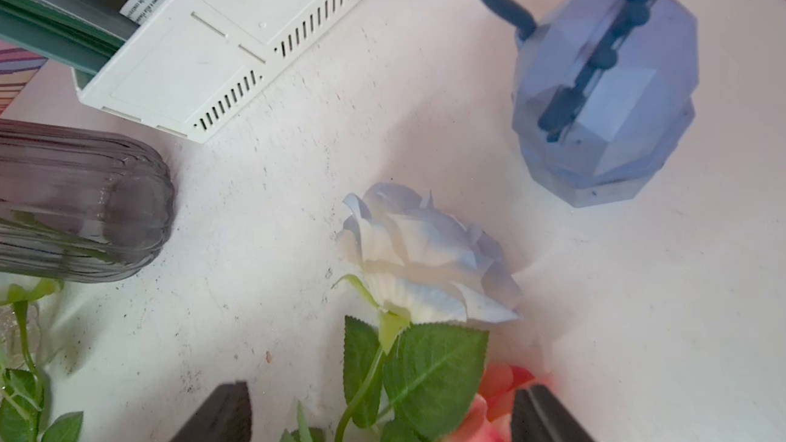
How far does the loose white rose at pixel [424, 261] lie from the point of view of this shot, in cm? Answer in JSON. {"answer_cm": 17.3}
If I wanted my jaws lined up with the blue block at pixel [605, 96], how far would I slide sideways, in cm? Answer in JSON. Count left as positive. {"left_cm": -5.9}
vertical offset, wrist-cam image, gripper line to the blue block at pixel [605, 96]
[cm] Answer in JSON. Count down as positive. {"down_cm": -5.6}
